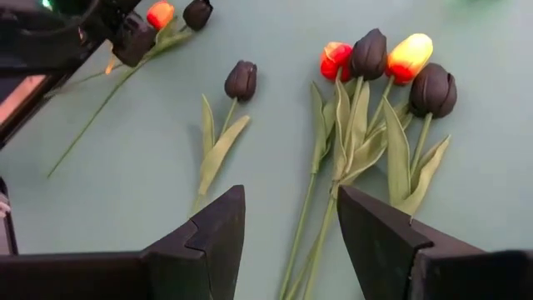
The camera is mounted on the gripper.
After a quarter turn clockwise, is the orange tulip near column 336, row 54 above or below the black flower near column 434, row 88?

Above.

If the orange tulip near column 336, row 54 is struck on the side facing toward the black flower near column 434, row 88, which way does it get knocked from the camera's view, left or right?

Left.

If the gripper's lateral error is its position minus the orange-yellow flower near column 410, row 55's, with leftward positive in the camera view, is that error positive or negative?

Positive.

